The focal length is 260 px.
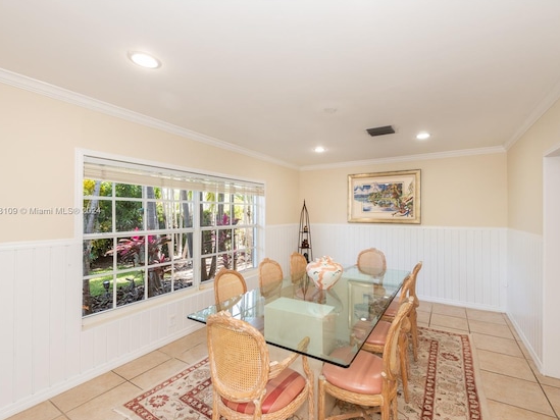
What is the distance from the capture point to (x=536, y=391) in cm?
201

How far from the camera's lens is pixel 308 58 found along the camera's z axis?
5.56 ft

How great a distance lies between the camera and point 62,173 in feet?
7.58

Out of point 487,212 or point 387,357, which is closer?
point 387,357

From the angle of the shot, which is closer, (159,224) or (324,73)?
(324,73)

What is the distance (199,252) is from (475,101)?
341cm

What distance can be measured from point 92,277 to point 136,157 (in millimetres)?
1229

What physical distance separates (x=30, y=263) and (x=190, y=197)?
163cm

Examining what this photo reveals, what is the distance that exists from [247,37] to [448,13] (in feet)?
3.46

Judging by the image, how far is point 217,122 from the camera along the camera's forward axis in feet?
9.68

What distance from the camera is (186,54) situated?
1.71 metres

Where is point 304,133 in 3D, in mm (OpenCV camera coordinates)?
(315, -951, 3248)

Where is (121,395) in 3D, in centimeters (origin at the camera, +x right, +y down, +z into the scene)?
(-126, 149, 220)

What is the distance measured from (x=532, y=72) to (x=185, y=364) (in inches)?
150

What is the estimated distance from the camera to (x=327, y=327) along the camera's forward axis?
1.85 meters

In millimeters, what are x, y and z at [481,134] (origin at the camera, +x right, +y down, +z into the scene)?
(2539, -951, 3138)

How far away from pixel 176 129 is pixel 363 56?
2.26 meters

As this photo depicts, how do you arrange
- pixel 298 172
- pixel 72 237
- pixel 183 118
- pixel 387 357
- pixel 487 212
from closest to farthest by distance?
pixel 387 357 → pixel 72 237 → pixel 183 118 → pixel 487 212 → pixel 298 172

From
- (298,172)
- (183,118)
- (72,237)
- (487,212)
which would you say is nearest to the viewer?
(72,237)

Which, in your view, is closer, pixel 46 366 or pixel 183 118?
pixel 46 366

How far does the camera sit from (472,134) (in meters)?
3.15

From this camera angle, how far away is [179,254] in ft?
10.9

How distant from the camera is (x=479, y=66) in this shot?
171 cm
